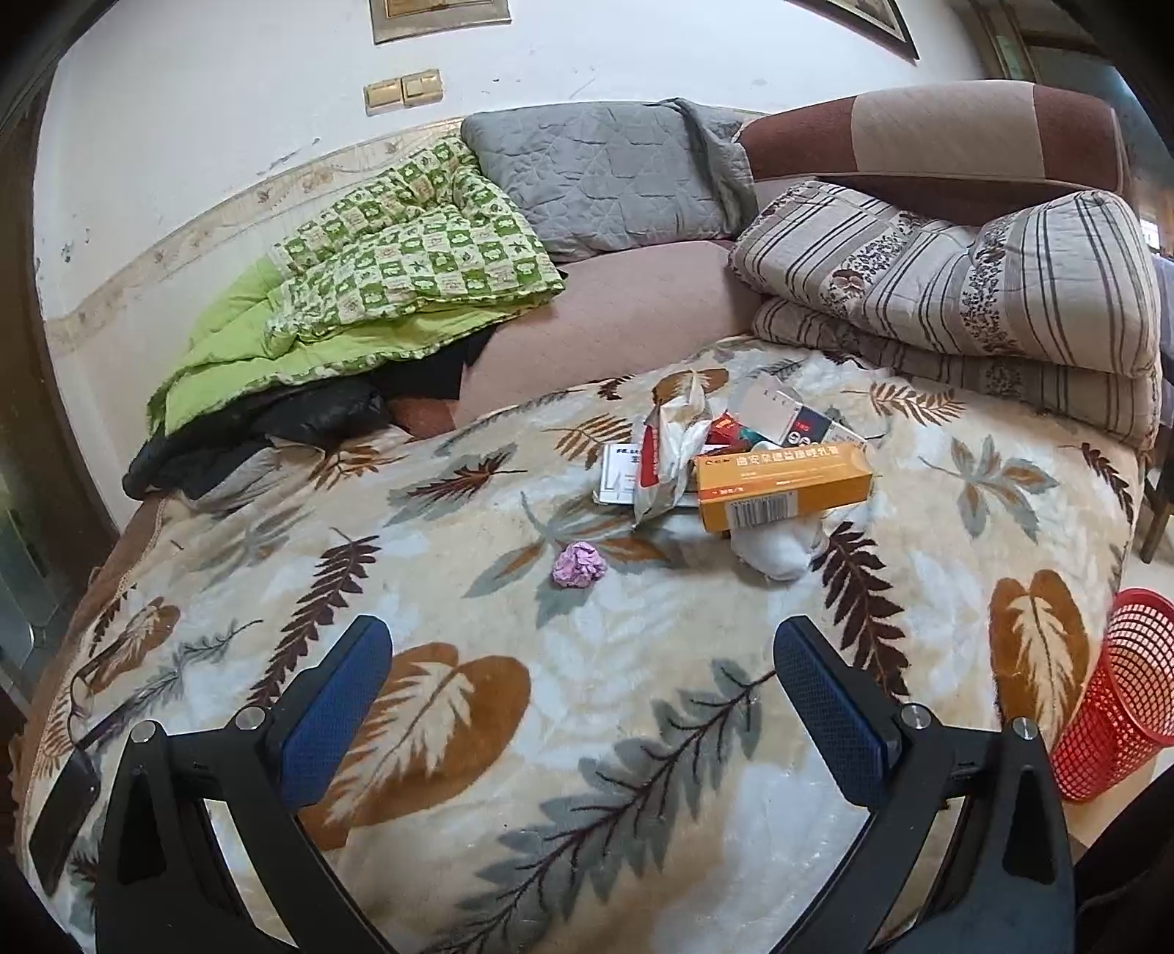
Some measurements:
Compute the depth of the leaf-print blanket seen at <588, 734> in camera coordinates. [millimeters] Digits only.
191

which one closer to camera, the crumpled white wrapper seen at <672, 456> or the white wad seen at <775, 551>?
white wad

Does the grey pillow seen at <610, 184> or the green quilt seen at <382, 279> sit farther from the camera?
grey pillow

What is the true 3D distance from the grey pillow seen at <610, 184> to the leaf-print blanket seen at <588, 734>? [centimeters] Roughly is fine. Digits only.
91

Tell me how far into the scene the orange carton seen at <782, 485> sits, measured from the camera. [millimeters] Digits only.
237

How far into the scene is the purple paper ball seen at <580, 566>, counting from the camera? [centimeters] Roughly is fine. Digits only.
29

